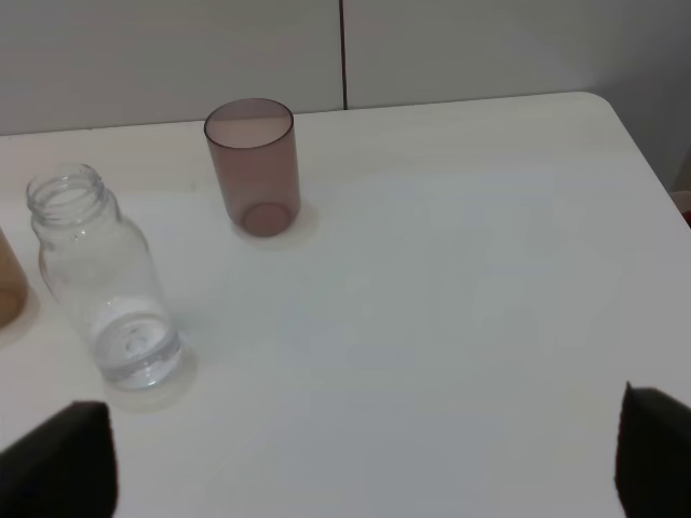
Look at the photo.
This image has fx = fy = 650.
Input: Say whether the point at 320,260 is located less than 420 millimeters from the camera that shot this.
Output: Nope.
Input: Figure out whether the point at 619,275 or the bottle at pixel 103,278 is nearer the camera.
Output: The bottle at pixel 103,278.
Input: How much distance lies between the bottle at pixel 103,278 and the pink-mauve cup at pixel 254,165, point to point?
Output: Approximately 158 millimeters.
